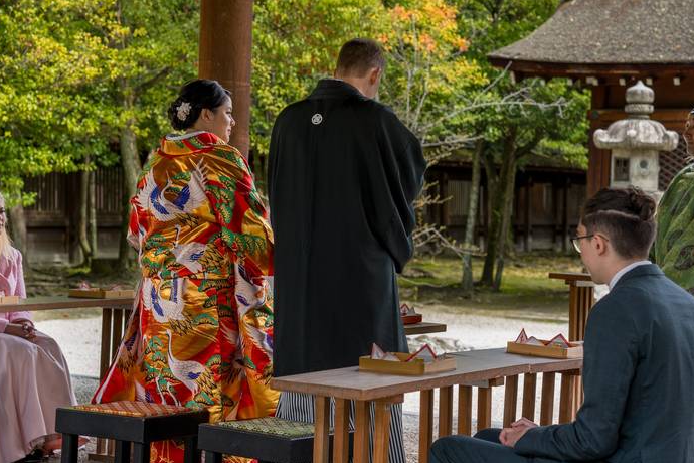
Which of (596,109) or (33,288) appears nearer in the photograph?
(596,109)

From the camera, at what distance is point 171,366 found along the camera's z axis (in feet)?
14.8

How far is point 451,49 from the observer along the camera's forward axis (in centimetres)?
1422

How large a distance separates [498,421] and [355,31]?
20.4ft

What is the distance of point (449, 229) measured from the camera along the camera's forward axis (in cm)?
2328

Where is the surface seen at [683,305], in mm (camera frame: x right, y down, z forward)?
(790, 174, 2577)

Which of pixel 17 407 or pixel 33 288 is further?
pixel 33 288

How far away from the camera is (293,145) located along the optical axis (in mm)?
3973

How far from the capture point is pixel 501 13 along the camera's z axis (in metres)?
15.8

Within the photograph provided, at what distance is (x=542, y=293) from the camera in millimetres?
18415

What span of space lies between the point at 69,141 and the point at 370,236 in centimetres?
1118

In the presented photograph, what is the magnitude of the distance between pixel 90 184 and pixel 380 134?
13981 millimetres

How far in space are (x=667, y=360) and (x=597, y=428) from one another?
0.22 m

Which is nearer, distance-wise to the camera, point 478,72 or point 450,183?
point 478,72

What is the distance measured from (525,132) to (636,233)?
14837 millimetres

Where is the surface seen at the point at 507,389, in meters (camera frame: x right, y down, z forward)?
(0.52, 0.51, 3.60)

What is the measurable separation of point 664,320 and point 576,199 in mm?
24405

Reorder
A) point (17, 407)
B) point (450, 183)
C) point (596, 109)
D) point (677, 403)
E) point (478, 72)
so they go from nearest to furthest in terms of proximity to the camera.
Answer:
1. point (677, 403)
2. point (17, 407)
3. point (596, 109)
4. point (478, 72)
5. point (450, 183)

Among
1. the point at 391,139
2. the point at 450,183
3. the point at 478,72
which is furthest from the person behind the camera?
the point at 450,183

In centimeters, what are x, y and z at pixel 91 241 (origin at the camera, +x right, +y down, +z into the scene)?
(-395, 15, 1717)

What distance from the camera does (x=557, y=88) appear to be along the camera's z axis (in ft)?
52.2

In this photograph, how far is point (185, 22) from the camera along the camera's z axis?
13.6 metres

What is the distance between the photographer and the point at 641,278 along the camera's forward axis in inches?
102
